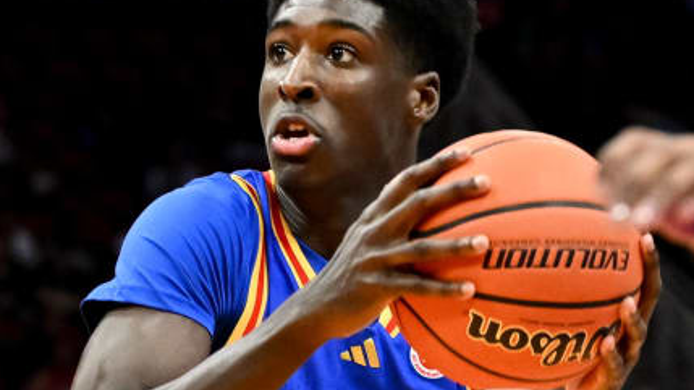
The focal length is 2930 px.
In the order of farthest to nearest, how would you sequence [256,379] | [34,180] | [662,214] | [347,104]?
[34,180] → [347,104] → [256,379] → [662,214]

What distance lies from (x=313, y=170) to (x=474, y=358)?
125 centimetres

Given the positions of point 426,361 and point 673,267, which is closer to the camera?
point 426,361

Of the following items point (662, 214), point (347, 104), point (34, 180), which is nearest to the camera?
point (662, 214)

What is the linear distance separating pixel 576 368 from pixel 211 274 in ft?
3.26

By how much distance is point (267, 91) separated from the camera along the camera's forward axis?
21.1 ft

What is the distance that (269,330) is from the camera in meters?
5.09

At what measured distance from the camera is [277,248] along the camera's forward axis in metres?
6.46

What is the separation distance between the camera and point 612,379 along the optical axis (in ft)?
19.4

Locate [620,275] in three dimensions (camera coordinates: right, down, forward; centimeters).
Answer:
(49, 14, 523)

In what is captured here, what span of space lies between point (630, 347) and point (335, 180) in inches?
39.1

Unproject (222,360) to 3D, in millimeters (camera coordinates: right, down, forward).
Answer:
(-220, 291, 5165)

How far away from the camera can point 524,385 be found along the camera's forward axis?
17.3ft

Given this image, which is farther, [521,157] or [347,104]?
[347,104]

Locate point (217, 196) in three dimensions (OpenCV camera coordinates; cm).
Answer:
(-28, 0, 638)

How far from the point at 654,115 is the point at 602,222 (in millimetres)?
23458

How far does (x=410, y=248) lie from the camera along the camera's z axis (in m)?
4.68

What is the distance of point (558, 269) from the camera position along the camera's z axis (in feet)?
16.3

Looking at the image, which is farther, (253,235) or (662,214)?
(253,235)

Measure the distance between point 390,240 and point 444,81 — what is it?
7.43ft

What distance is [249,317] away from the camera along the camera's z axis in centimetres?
616

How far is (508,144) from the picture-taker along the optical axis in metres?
5.28

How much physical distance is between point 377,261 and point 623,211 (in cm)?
175
